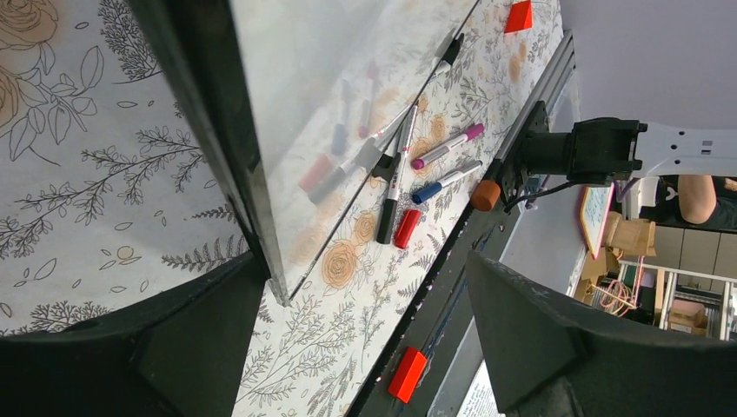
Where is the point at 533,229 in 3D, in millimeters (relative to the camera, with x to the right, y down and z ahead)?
(287, 30, 656)

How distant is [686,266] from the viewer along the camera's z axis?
3771mm

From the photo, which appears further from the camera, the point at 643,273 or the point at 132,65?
the point at 643,273

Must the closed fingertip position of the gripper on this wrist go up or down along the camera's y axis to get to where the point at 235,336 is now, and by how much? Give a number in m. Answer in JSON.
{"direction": "down", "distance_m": 0.020}

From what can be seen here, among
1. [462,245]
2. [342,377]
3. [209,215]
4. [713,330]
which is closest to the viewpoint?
[209,215]

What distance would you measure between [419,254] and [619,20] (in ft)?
2.00

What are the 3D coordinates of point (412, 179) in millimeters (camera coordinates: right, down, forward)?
(42, -33, 378)

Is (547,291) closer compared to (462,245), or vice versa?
(547,291)

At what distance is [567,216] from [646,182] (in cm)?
72.6

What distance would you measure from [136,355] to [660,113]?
3.091 ft

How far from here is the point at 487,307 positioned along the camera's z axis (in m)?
0.13

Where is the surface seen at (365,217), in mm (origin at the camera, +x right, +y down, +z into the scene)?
(-4, 5, 331)

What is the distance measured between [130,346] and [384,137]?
0.916ft

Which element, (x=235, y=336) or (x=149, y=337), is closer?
(x=149, y=337)

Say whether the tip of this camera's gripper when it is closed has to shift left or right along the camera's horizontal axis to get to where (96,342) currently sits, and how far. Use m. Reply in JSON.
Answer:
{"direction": "left", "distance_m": 0.042}

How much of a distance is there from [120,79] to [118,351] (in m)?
0.17

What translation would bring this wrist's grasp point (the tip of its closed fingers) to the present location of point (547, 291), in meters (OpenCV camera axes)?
(0.051, 0.003, -0.048)

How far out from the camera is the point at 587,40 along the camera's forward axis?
70.8 centimetres

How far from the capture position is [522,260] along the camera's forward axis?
63.3 cm

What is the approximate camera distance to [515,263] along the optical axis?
0.61 metres

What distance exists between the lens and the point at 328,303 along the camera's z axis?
1.015ft

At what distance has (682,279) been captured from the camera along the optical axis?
12.383 feet

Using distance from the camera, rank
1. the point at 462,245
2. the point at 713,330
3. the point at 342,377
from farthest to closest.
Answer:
the point at 713,330 → the point at 462,245 → the point at 342,377

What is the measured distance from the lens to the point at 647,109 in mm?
748

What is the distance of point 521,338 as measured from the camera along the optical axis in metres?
0.10

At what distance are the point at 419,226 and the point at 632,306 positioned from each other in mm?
4265

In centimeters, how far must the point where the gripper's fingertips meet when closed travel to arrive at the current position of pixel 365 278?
19.5
